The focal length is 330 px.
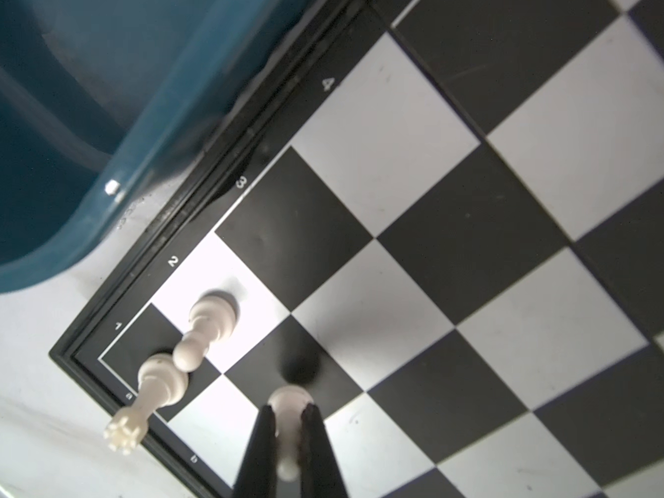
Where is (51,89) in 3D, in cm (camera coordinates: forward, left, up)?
(10.4, 10.0, 5.4)

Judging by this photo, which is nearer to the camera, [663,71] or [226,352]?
[663,71]

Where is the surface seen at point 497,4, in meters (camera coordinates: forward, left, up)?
(0.083, -0.038, 0.054)

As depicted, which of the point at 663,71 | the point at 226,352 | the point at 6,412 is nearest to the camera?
the point at 663,71

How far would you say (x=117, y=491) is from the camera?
0.169 m

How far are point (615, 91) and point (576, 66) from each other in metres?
0.011

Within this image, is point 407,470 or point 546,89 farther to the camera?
point 407,470

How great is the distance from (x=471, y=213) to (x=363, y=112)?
0.129 feet

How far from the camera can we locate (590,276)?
4.01 inches

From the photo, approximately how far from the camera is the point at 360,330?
0.360ft

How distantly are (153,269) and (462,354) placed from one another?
0.337 ft

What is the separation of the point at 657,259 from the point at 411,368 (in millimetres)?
69

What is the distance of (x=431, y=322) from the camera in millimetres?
108

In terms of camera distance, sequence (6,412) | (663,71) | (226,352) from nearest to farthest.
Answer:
(663,71)
(226,352)
(6,412)

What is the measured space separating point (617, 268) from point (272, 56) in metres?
0.109

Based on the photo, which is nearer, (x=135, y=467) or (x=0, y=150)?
(x=0, y=150)

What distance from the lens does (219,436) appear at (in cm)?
12.6

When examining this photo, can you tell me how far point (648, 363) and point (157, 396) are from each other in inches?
5.82

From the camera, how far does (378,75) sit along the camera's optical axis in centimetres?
8.8

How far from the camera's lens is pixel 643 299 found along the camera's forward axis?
103mm

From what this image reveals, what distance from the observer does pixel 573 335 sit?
107 mm

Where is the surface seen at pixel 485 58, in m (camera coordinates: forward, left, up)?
(0.086, -0.037, 0.044)

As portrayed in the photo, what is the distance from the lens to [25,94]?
4.09 inches
